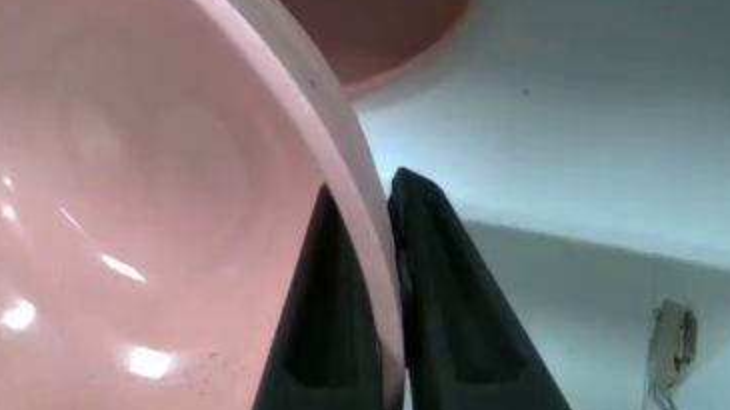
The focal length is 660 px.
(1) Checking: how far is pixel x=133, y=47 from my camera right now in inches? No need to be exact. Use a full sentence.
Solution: Seen from the camera, pixel x=133, y=47 lies at a depth of 5 in.
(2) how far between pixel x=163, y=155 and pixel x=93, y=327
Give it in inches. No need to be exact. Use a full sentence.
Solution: The straight-line distance between pixel x=163, y=155 and pixel x=93, y=327 is 2 in.
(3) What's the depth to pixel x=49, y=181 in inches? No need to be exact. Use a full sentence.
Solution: Pixel x=49, y=181 has a depth from the camera of 6 in.
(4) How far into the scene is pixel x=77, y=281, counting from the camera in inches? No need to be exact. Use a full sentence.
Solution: From where the picture was taken, pixel x=77, y=281 is about 6 in away.
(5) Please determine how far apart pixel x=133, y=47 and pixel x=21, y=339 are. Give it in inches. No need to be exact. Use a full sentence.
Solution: Pixel x=133, y=47 and pixel x=21, y=339 sit about 3 in from each other.
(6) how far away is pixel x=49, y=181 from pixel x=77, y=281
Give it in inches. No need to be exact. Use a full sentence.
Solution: A straight line from pixel x=77, y=281 to pixel x=49, y=181 would be 1 in long.
